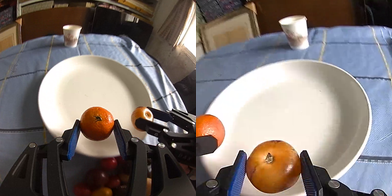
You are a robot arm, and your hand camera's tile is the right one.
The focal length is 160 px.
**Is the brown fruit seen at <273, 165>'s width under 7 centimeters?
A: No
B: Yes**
B: Yes

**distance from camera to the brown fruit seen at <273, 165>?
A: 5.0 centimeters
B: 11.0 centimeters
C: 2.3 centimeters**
B: 11.0 centimeters

